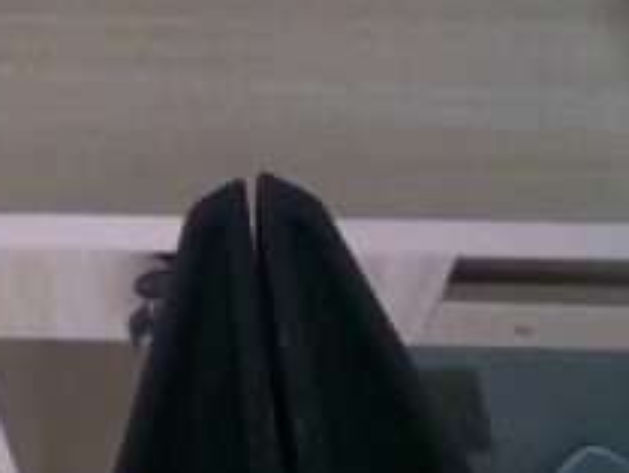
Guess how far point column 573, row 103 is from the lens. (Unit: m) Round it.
Point column 573, row 103 is at a depth of 0.53 meters.
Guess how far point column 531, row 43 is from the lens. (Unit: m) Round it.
Point column 531, row 43 is at a depth of 0.55 meters.
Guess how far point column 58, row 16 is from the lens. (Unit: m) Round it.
Point column 58, row 16 is at a depth of 0.52 meters.
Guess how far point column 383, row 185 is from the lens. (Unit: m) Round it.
Point column 383, row 185 is at a depth of 0.48 meters.
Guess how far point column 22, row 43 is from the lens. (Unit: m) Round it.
Point column 22, row 43 is at a depth of 0.50 meters.
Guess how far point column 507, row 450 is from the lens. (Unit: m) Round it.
Point column 507, row 450 is at a depth of 1.20 meters.
